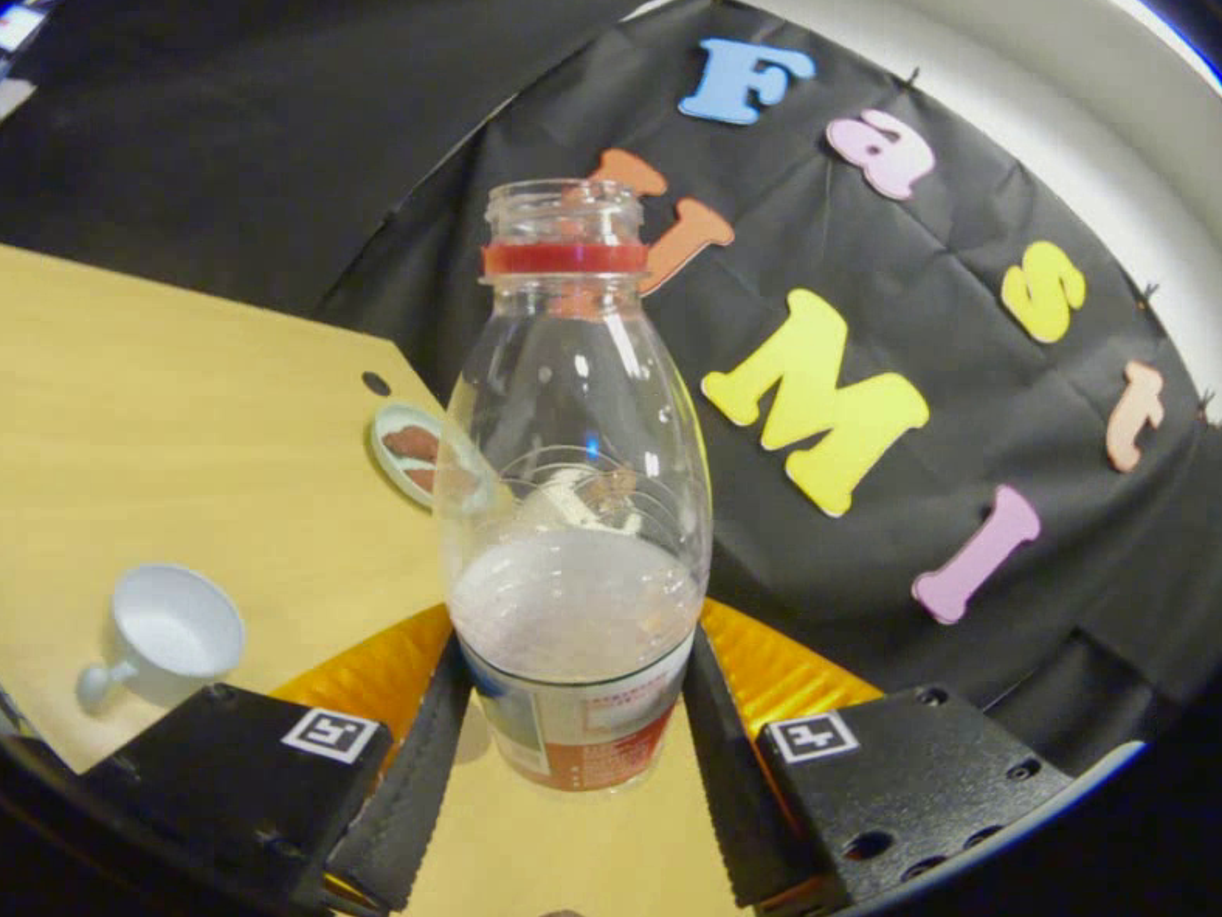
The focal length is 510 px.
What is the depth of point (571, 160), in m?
0.965
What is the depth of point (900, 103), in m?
0.822
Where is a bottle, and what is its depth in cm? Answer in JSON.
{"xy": [571, 509], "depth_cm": 8.9}
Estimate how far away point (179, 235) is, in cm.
72.3
